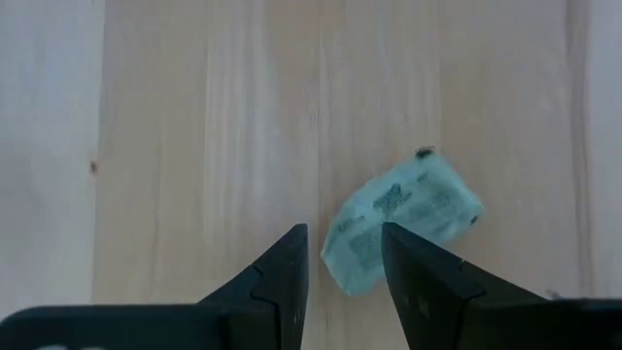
the pale green Stevia packet at (418, 197) offset from gripper (L/R) ... right: 2.8 cm
jaw tips to the pale green Stevia packet at (418, 197) forward along the tool axis ... 0.8 cm
the pale green Stevia packet at (418, 197) offset above or below gripper aim (wrist camera) ... up: 1.0 cm
